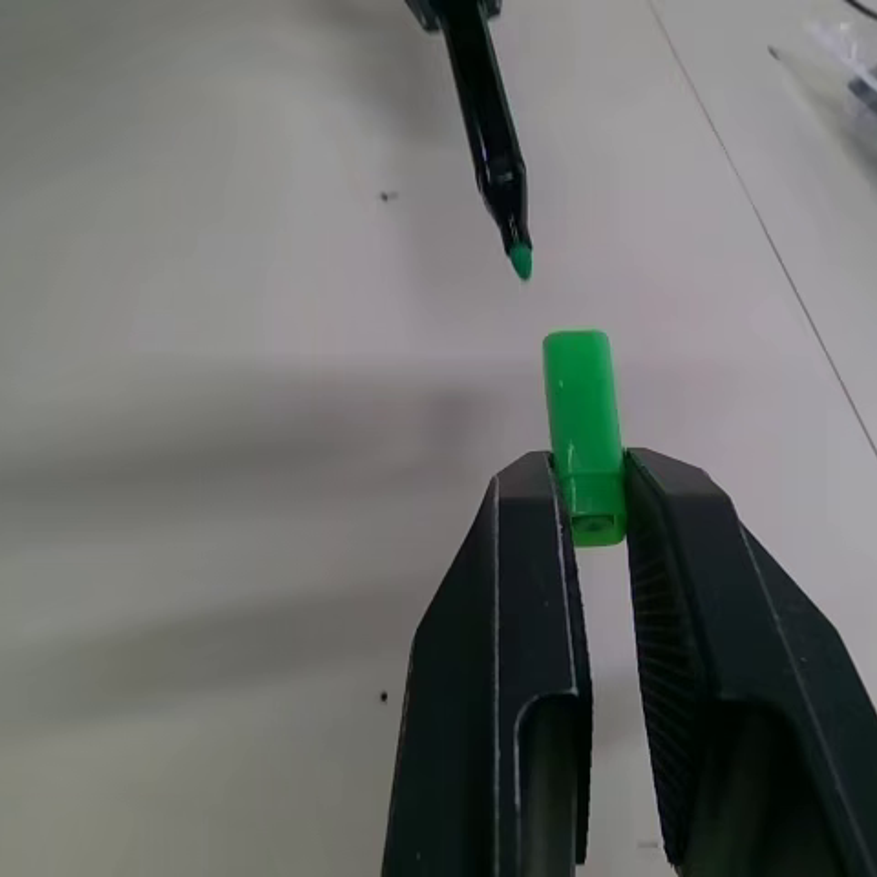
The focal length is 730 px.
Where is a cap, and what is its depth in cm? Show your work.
Position in the image: (581, 426)
Endpoints: (572, 331), (600, 545)
Size in pixels = sqrt((600 - 572)^2 + (545 - 331)^2) = 216 px
Physical size: about 3.2 cm
Depth = focal length * physical size / size in pixels = 730 * 3.2 / 216 = 10.8 cm
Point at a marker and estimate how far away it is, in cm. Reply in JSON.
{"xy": [486, 128], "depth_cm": 17.9}
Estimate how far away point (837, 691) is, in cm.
6.1
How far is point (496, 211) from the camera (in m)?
0.174
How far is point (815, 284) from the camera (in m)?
0.337
